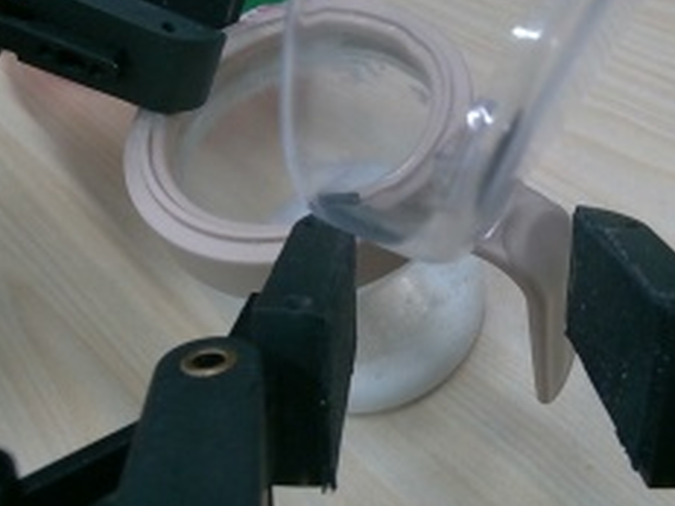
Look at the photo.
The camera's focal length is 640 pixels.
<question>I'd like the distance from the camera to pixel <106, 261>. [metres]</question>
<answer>I'd estimate 0.254 m.</answer>
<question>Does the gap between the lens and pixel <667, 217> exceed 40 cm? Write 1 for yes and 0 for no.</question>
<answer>0</answer>
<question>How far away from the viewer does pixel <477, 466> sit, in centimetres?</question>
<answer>Around 18.2 cm.</answer>
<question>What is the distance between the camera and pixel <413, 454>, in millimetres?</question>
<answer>188 mm from the camera.</answer>
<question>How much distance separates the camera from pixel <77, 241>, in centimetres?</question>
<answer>The depth is 26.2 cm.</answer>
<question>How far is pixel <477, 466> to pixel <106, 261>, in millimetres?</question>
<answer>My estimate is 158 mm.</answer>
